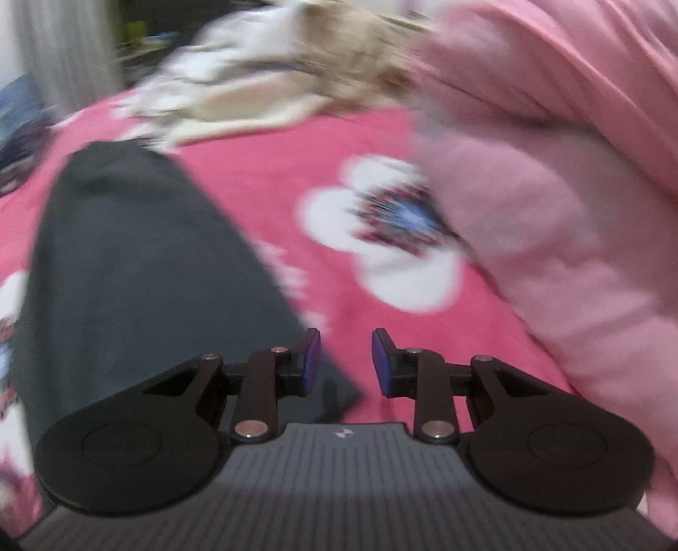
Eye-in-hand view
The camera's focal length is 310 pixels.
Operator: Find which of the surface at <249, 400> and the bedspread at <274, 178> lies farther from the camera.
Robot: The bedspread at <274, 178>.
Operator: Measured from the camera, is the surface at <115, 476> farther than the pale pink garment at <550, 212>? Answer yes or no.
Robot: No.
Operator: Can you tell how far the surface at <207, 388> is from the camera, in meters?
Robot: 0.070 meters.
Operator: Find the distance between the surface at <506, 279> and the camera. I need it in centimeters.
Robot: 24.7 centimeters.
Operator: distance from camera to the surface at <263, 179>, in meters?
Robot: 0.364 meters.
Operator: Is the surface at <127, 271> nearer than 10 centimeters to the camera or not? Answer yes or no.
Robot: No.
